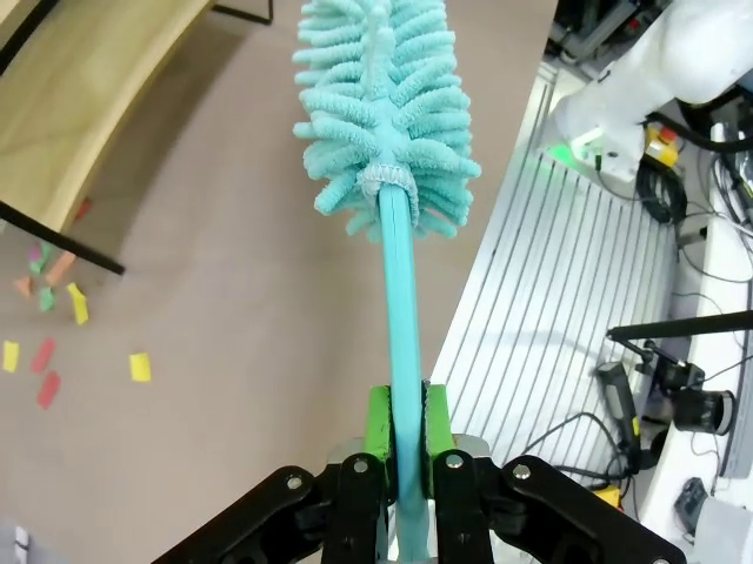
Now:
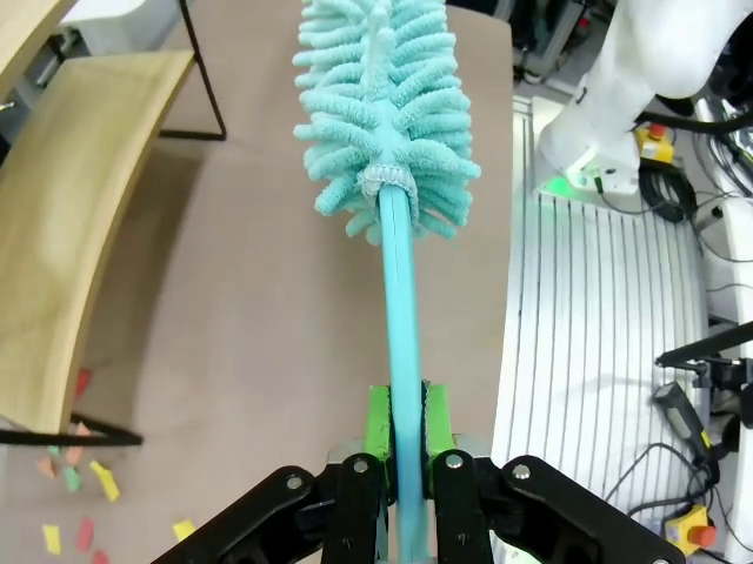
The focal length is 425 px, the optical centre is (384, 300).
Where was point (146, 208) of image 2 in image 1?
[181, 67]
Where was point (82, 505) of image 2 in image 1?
[49, 326]
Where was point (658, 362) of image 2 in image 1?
[609, 334]
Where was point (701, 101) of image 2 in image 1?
[718, 126]
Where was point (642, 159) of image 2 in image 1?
[646, 154]
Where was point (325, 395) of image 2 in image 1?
[301, 264]
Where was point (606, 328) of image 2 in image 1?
[569, 291]
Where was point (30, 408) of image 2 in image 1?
[37, 206]
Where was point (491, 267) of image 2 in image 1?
[478, 195]
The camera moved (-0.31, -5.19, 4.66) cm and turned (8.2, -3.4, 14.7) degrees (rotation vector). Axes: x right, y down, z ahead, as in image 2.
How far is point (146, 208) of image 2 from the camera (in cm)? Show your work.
In image 1: (181, 67)
Lens distortion: too large to triangulate
Estimated depth ≈ 48.9 cm
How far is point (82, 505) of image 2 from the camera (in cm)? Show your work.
In image 1: (49, 326)
Lens distortion: too large to triangulate
Estimated depth ≈ 37.2 cm
